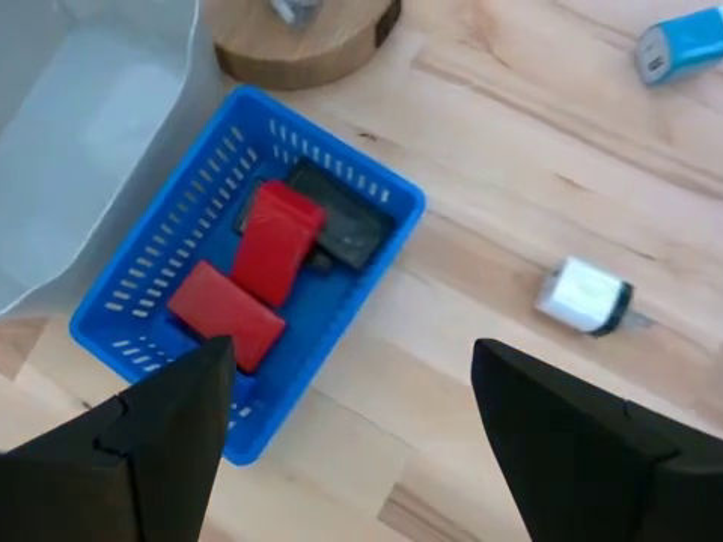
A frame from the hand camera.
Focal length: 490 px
- Which way should I slide the crop box to centre the white plug at pixel [585, 298], left or right?
A) left
B) right
- B
- If the image were rotated by four quarter turns, would the white plug at pixel [585, 298] sit on the left or right?
A) right
B) left
- A
- Starting at the red block at pixel [213, 306] and applying the offset to the small blue plug-in charger block at pixel [689, 42] twice, on which side of the small blue plug-in charger block at pixel [689, 42] do you land, right or left?
A) right
B) left
- A
